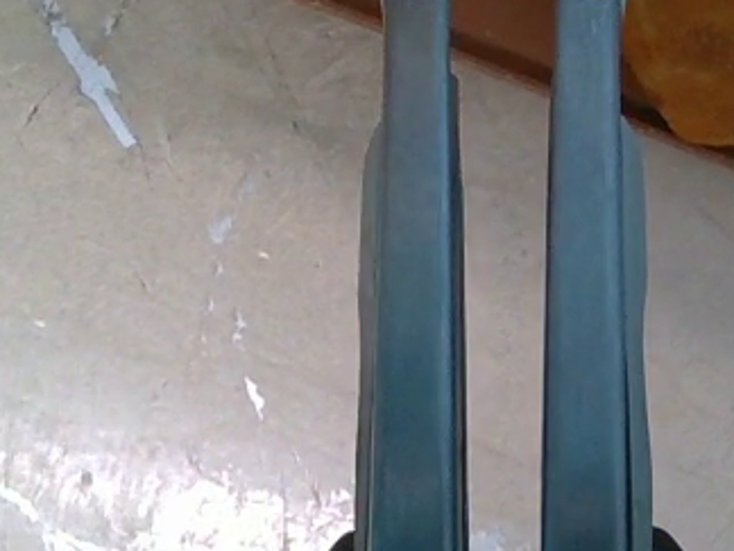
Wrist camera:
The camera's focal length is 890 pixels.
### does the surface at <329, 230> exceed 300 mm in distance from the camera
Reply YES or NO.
NO

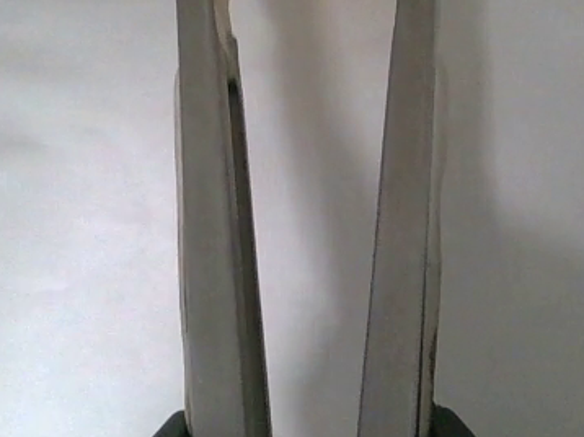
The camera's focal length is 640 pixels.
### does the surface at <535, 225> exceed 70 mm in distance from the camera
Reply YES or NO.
YES

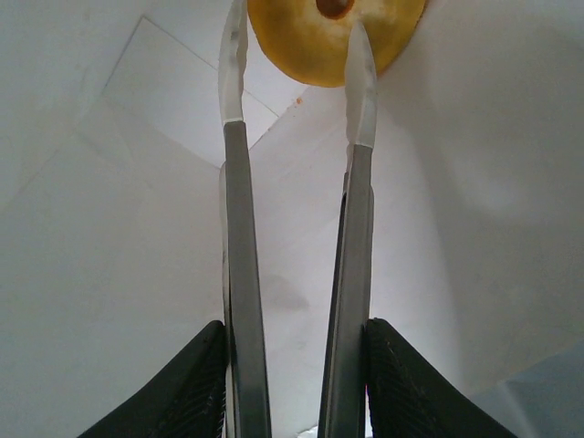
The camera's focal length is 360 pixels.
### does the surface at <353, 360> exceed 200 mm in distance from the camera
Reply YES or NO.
NO

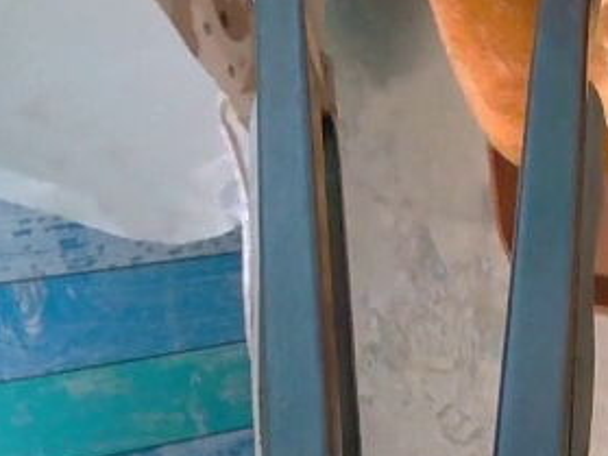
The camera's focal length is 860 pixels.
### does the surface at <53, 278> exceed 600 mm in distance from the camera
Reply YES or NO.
YES

